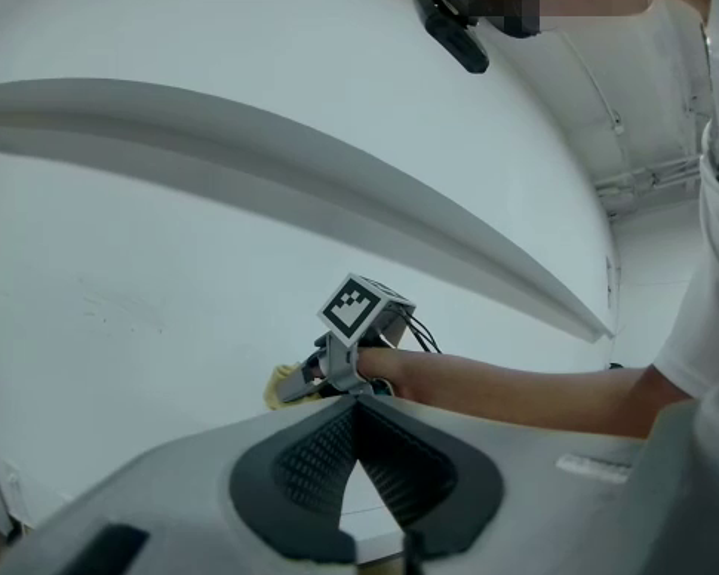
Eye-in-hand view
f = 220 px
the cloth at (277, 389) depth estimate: 25.8 centimetres
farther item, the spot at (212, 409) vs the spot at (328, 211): the spot at (328, 211)
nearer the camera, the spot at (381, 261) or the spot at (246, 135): the spot at (246, 135)
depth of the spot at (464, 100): 62.4 centimetres
